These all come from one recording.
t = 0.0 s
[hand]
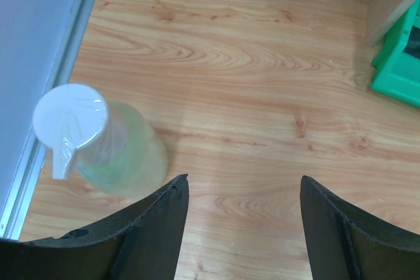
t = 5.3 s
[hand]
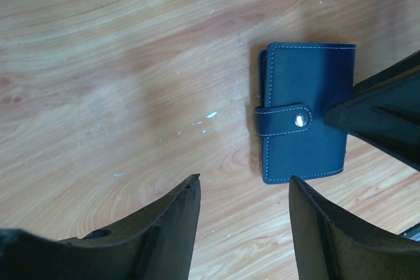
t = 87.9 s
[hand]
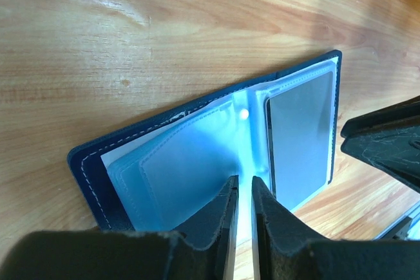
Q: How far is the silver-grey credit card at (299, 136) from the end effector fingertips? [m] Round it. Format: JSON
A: {"value_m": 0.05}
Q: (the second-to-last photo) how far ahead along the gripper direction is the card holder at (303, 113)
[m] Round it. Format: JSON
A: {"value_m": 0.07}
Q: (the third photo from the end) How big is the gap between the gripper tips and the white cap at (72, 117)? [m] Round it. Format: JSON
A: {"value_m": 0.12}
